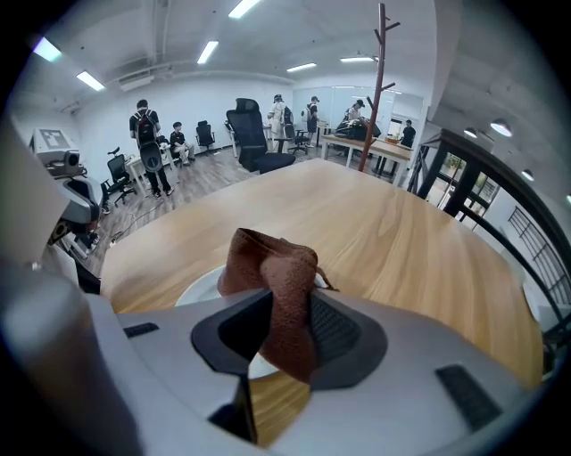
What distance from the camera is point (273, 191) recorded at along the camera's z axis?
1.073 feet

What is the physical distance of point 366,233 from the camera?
0.733ft

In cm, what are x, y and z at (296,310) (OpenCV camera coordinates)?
(0.6, 6.4, 9.1)

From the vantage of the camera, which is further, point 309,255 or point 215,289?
point 215,289

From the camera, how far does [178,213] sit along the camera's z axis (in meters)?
0.263

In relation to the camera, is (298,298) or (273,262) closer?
(298,298)

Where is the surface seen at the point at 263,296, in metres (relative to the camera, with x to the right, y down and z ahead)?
(-0.018, 0.052, 0.090)

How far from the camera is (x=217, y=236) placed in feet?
0.702

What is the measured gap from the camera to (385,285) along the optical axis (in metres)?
0.151

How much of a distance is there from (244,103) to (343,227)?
170.9 centimetres

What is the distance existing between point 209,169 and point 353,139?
317.7cm

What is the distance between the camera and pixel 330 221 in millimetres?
246

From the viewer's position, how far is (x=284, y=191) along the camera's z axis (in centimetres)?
33.0

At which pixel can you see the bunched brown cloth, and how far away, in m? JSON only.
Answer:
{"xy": [272, 267], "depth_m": 0.113}

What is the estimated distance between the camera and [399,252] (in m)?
0.190

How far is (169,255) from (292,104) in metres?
6.364

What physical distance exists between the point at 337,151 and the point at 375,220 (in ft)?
14.928

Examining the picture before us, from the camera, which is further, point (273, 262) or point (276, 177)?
point (276, 177)
